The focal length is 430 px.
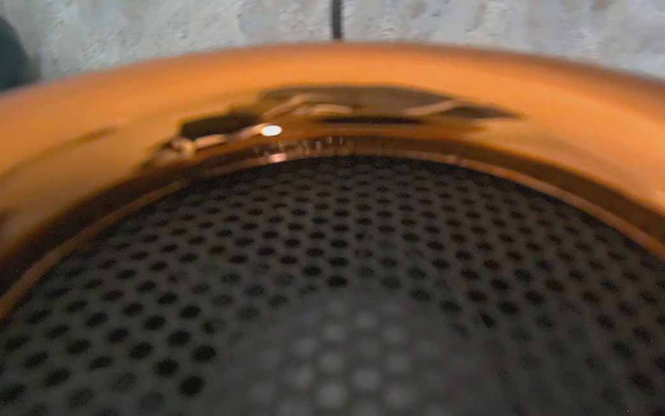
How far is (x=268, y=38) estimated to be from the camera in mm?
231

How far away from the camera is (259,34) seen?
9.15 inches

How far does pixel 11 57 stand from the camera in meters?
0.23

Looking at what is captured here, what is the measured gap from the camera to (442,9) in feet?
0.68

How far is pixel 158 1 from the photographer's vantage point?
0.25 metres

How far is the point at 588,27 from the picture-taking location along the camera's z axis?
0.19 metres
